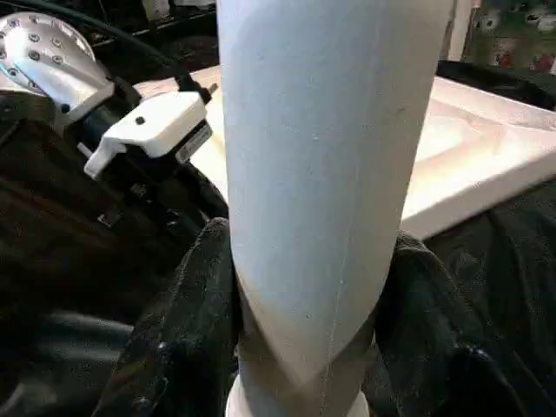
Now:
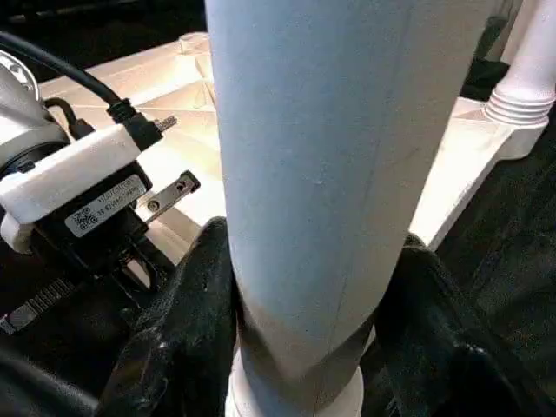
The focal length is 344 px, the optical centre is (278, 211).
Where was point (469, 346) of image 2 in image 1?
on the gripper
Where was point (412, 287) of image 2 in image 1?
on the gripper
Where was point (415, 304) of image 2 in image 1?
on the gripper
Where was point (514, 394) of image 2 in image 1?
on the gripper
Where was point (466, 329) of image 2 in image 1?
on the gripper
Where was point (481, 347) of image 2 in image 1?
on the gripper
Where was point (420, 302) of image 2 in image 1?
on the gripper
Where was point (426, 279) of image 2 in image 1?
on the gripper
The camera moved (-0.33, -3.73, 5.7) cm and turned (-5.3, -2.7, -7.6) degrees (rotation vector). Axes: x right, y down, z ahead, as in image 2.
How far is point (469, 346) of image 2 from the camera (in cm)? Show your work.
Same point in image 1: it moves with the camera, so can't triangulate
Depth by eye ≈ 5.5 cm
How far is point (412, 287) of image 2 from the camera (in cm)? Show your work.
Same point in image 1: it moves with the camera, so can't triangulate
Depth by eye ≈ 6.9 cm
